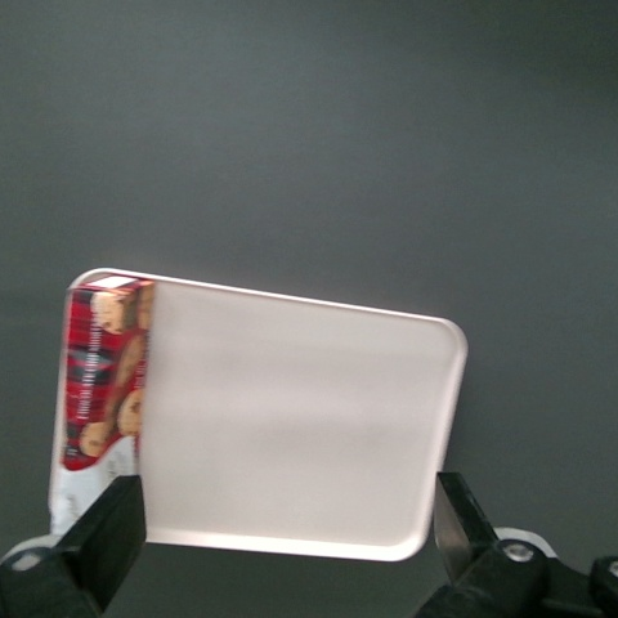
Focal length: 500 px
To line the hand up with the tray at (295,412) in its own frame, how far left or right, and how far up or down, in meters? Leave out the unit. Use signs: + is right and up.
(-0.013, -0.094)

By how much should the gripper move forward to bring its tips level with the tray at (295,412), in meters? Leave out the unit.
0.310

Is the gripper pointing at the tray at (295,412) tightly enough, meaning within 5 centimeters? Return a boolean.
false

